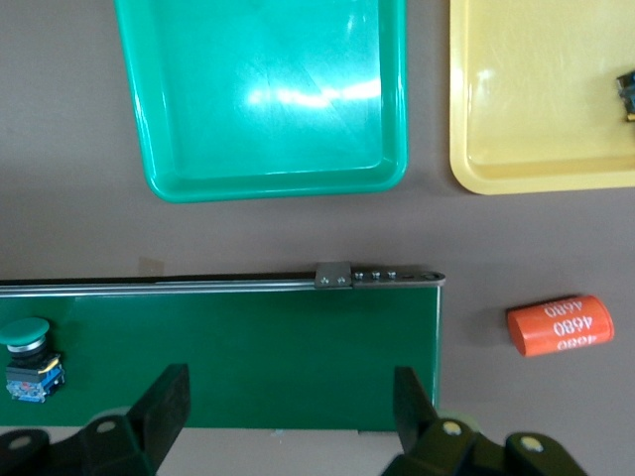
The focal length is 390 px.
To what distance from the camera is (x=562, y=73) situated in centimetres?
34.0

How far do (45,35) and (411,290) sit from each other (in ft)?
1.39

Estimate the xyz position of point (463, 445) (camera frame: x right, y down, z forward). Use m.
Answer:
(0.038, 0.054, 0.100)

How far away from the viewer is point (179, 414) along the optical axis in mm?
141

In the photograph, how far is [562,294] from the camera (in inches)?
15.60

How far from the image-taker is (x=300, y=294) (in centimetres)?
34.3

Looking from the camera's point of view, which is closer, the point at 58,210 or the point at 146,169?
the point at 146,169

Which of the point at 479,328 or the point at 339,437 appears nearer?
the point at 479,328

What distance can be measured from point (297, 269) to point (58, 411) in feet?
0.96

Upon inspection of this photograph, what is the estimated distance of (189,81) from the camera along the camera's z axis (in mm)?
370

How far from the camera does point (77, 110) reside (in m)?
0.39

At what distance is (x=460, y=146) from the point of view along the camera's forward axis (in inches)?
13.40

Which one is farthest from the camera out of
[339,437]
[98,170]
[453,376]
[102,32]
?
[339,437]

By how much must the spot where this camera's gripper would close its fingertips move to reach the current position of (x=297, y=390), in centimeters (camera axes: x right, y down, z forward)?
(-1.1, 8.6, 20.6)

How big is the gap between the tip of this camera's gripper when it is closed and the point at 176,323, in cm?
23.4

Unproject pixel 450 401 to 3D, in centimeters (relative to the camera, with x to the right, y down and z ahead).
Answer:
(15.1, 18.7, 44.1)

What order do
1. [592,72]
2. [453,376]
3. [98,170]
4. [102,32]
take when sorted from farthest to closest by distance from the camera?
[453,376], [98,170], [102,32], [592,72]

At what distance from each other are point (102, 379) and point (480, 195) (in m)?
0.42

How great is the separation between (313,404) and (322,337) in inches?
2.87

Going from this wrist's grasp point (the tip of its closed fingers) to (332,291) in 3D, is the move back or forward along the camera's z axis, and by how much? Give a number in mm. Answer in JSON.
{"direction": "forward", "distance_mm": 177}

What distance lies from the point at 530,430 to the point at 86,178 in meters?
0.57

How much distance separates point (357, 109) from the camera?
1.190 feet

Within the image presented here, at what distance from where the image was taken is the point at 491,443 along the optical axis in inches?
4.25

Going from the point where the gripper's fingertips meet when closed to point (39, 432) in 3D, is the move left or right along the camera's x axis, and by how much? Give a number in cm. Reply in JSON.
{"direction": "left", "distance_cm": 6.7}

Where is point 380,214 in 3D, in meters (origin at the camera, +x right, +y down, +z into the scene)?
(0.061, -0.025, 0.389)

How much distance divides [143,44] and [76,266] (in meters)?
0.25

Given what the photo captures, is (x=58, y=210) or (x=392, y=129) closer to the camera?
(x=392, y=129)
